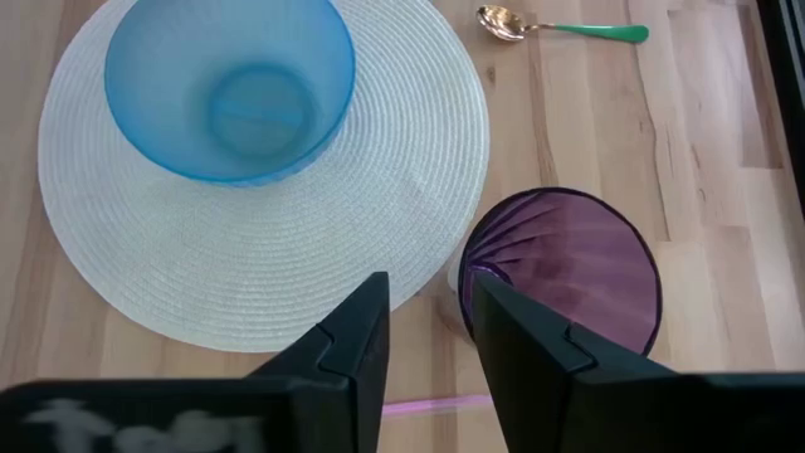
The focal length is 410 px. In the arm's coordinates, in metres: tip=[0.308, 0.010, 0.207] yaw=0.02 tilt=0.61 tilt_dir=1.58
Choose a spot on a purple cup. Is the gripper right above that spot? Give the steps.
Purple cup: at (561, 263)
Spot straight below the gripper: (409, 316)
Offset right in the picture ~ 0.068 m
Offset up in the picture ~ 0.023 m
Picture right, in the arm's axes = (cos(yaw), sin(yaw)) = (cos(0.02), sin(0.02)) = (1.000, 0.020)
Picture up, in the arm's axes = (-sin(yaw), cos(yaw)) = (-0.020, 1.000)
Move = offset right * picture right + offset up * picture up = 0.068 * (1.000, 0.020) + 0.023 * (-0.020, 1.000) = (0.068, 0.024) m
New position = tip + move = (0.308, 0.010) + (0.068, 0.024) = (0.376, 0.034) m
Length of the move = sqrt(0.068**2 + 0.024**2) = 0.072 m
Lined up (within 0.02 m)? 0.072 >= 0.02, so no
